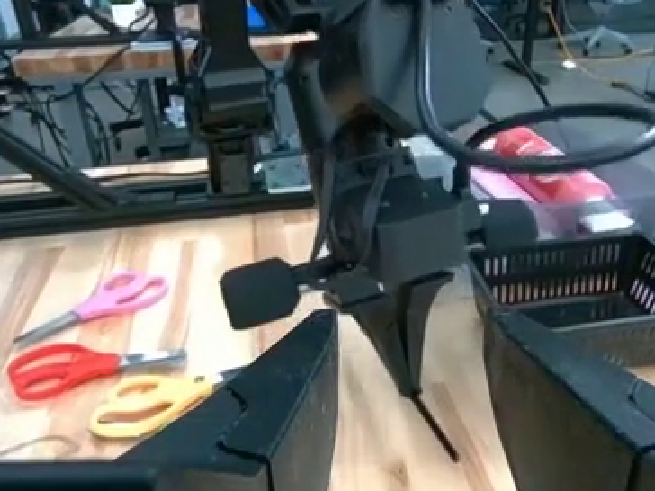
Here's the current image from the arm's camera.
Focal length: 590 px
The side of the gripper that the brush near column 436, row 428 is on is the right.
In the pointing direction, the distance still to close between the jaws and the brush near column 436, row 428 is 20 centimeters.
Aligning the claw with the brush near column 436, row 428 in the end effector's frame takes 3 centimeters to the right and 18 centimeters down.
